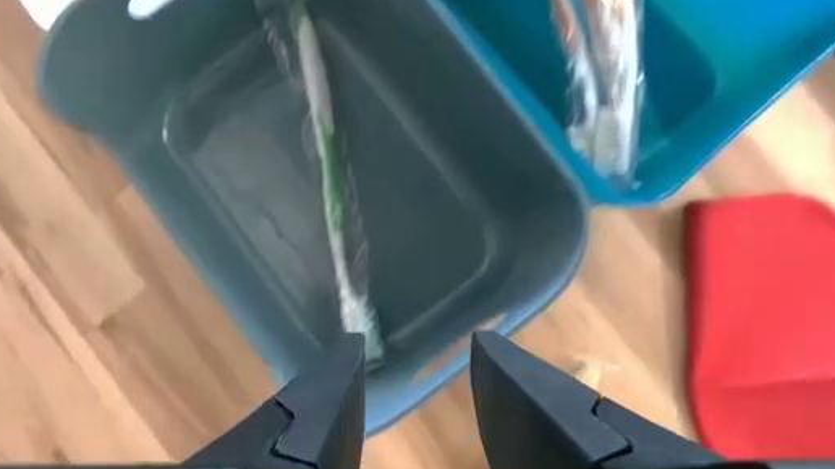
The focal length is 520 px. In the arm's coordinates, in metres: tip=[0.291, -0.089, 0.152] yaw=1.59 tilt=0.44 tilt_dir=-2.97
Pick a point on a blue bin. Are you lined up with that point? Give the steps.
Blue bin: pixel (754, 67)
Spot straight below the gripper: (420, 320)
Offset right in the image ≈ 0.161 m
Offset up in the image ≈ 0.122 m
Image right, in the arm's axes = (cos(yaw), sin(yaw)) = (cos(1.59), sin(1.59)) = (-0.019, 1.000)
Image up, in the arm's axes = (-sin(yaw), cos(yaw)) = (-1.000, -0.019)
Move = offset right · image right + offset up · image up = 0.161 · (-0.019, 1.000) + 0.122 · (-1.000, -0.019) = (-0.125, 0.159) m
Target = tip + move = (0.291, -0.089) + (-0.125, 0.159) = (0.166, 0.070) m
Distance to move = √((-0.125)² + 0.159²) = 0.202 m
Lined up (within 0.02 m)? 0.202 ≥ 0.02, so no
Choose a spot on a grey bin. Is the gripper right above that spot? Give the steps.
Grey bin: pixel (109, 83)
Spot straight below the gripper: (420, 320)
Offset right in the image ≈ -0.138 m
Offset up in the image ≈ 0.106 m
Image right, in the arm's axes = (cos(yaw), sin(yaw)) = (cos(1.59), sin(1.59)) = (-0.019, 1.000)
Image up, in the arm's axes = (-sin(yaw), cos(yaw)) = (-1.000, -0.019)
Move = offset right · image right + offset up · image up = -0.138 · (-0.019, 1.000) + 0.106 · (-1.000, -0.019) = (-0.103, -0.140) m
Target = tip + move = (0.291, -0.089) + (-0.103, -0.140) = (0.188, -0.229) m
Distance to move = √((-0.103)² + (-0.140)²) = 0.174 m
Lined up (within 0.02 m)? 0.174 ≥ 0.02, so no
